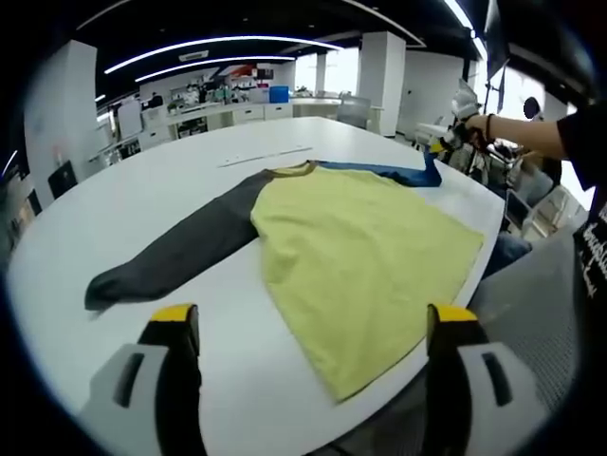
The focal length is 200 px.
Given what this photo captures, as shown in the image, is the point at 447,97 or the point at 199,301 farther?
the point at 447,97

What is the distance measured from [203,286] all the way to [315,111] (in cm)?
333.5

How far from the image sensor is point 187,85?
413.8cm

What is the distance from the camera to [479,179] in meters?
1.48

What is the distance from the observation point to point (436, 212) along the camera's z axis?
0.35 metres

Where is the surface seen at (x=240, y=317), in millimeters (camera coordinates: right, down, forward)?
(-74, 100, 183)

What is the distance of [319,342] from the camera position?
0.547ft

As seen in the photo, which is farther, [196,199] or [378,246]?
[196,199]

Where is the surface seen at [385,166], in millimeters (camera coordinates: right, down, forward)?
(212, -158, 524)

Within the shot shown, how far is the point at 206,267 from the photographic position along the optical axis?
0.23 metres

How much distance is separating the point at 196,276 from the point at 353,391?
0.718ft

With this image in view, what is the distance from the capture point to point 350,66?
4276 mm

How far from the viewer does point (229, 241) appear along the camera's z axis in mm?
267

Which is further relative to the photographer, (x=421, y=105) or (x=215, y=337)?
(x=421, y=105)

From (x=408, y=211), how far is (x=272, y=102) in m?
2.71

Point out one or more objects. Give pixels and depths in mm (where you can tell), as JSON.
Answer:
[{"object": "shirt", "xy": [364, 252], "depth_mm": 262}, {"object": "smooth white table", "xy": [132, 199]}]

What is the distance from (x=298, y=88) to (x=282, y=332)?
6728 millimetres

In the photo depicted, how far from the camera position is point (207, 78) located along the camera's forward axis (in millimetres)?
4386
